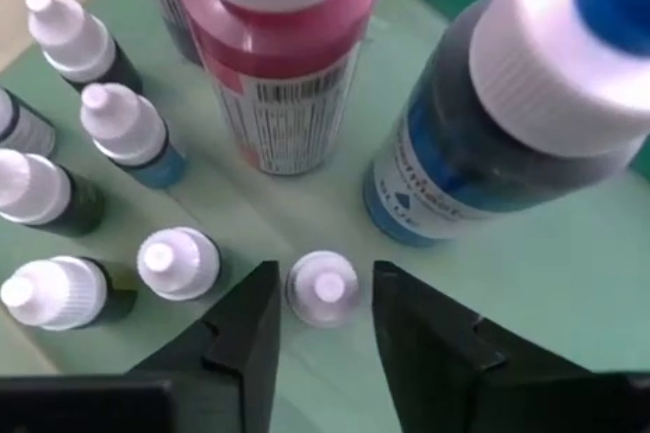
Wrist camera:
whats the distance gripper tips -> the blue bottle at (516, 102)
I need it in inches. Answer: My estimate: 2.5 inches.
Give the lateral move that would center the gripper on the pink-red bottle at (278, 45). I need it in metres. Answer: Estimate: 0.012 metres left.
